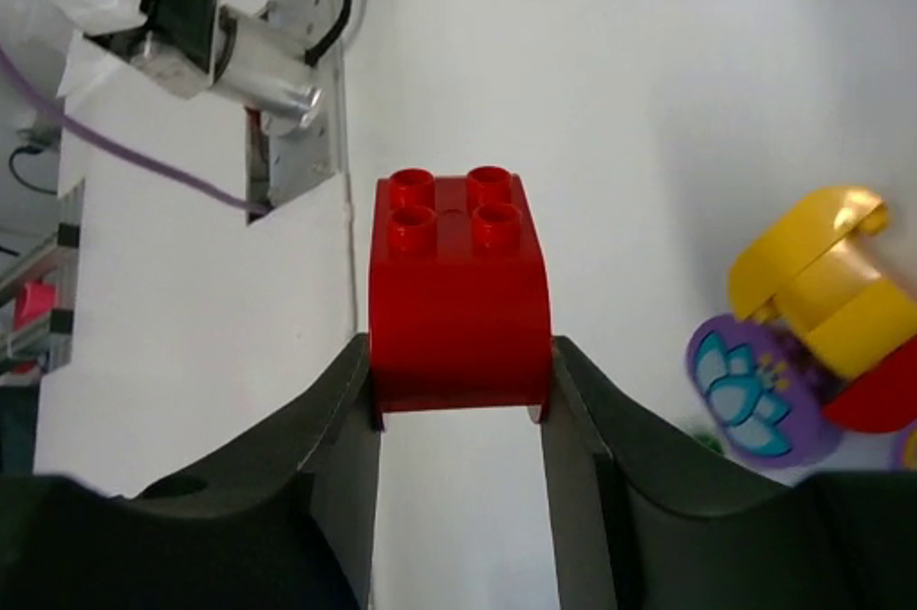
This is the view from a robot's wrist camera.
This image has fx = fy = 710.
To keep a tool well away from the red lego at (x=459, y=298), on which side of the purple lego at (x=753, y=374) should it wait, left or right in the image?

right

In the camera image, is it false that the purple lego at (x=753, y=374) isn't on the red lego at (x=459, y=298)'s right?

yes

